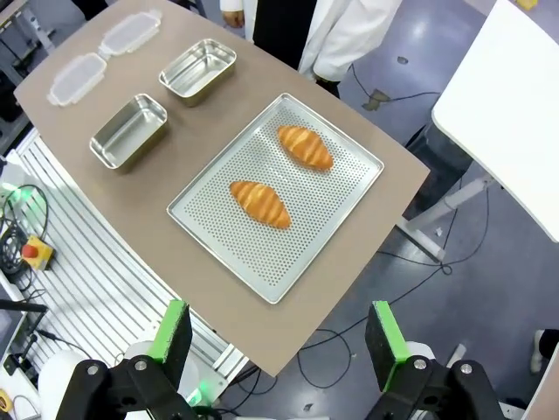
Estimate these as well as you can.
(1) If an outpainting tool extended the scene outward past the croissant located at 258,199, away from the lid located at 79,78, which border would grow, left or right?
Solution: right
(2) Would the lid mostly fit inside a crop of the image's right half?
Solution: no
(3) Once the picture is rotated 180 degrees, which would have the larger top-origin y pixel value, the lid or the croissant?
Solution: the lid
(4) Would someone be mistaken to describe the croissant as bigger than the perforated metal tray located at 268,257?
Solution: yes
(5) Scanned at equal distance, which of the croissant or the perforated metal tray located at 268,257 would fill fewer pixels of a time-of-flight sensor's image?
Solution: the croissant
